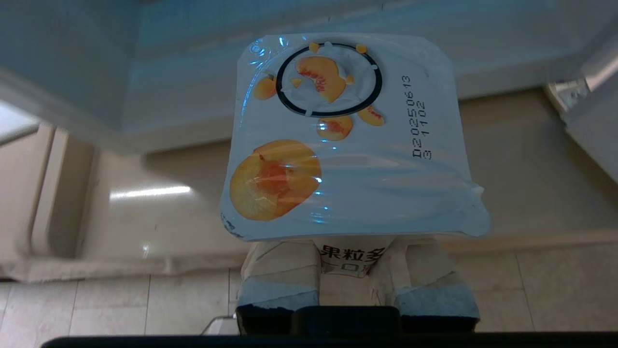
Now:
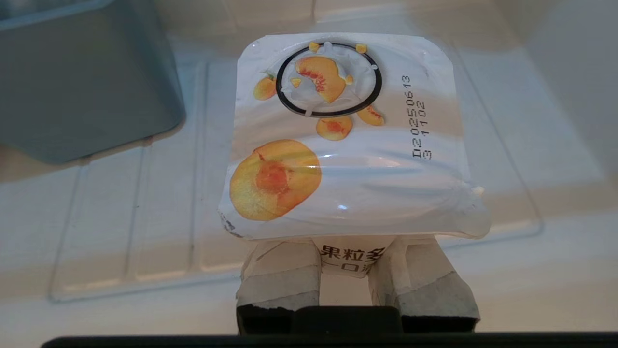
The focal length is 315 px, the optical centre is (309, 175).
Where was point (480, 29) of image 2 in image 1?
out of view
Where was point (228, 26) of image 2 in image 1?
out of view
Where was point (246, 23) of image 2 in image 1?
out of view
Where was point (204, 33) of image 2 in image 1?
out of view
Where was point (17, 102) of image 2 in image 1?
out of view
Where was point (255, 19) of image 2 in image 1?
out of view
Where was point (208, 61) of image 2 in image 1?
out of view
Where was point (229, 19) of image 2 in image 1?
out of view
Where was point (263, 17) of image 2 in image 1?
out of view
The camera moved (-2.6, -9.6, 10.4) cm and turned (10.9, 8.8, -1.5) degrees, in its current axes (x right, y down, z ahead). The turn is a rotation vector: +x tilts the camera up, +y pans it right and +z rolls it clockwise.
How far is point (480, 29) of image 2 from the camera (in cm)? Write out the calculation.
Match in image 1: out of view, so can't triangulate
Depth ≈ 34.3 cm
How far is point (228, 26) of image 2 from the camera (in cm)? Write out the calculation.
Match in image 1: out of view, so can't triangulate
Depth ≈ 35.5 cm
